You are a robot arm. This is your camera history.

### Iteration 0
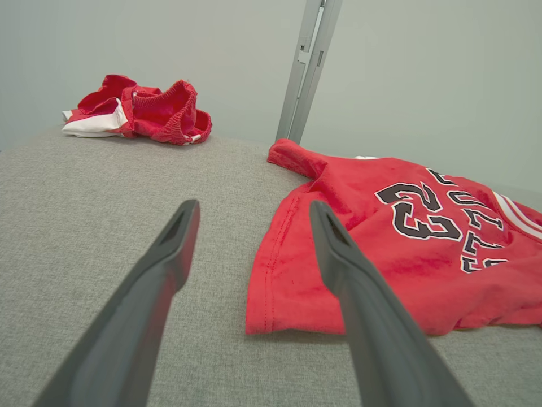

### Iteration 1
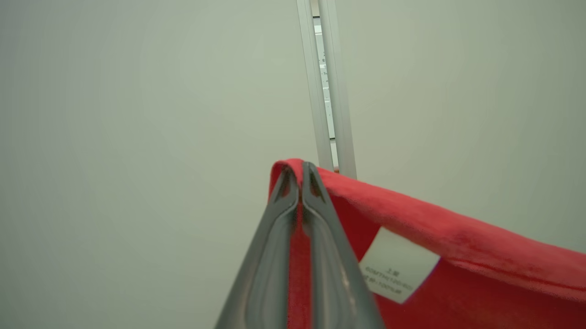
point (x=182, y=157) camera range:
0.455 meters
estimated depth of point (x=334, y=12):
0.457 meters
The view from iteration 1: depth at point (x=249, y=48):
0.445 meters
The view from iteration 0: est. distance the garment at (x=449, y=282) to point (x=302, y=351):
0.136 meters
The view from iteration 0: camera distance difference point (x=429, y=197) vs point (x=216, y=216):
0.067 meters
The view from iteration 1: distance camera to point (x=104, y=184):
0.439 meters
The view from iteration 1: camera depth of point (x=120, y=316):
0.445 meters
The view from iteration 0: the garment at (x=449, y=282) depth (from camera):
0.236 meters
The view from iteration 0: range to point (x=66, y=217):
0.234 meters
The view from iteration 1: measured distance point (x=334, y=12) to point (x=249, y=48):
0.189 meters
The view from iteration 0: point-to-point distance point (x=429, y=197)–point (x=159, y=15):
0.662 meters
